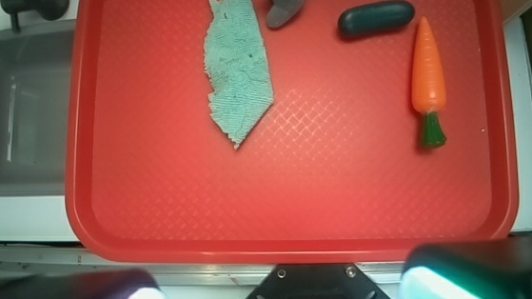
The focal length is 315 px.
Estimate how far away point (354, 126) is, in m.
0.288
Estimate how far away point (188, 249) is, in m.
0.266
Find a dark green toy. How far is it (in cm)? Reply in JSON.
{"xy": [375, 19], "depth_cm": 27.7}
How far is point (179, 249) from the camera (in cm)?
26.5
